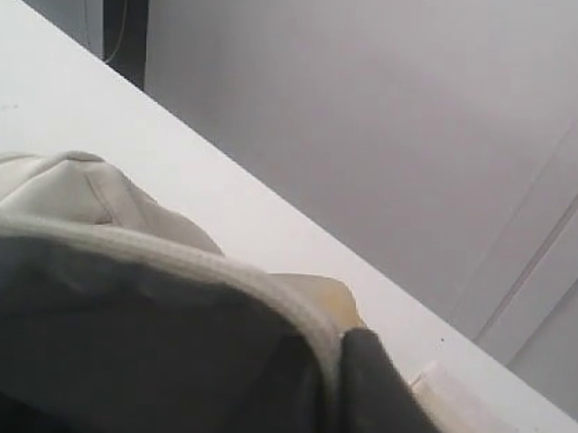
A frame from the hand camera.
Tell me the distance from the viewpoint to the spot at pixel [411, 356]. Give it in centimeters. Approx. 44.4 cm
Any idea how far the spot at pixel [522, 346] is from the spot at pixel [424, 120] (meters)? Approx. 0.348 m
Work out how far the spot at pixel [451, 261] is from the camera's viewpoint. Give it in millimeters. Approx. 958 mm
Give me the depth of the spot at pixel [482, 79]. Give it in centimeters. Approx. 78.9 cm
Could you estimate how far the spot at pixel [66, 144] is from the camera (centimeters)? Approx. 54.2 cm
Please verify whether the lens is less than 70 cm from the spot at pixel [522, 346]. No
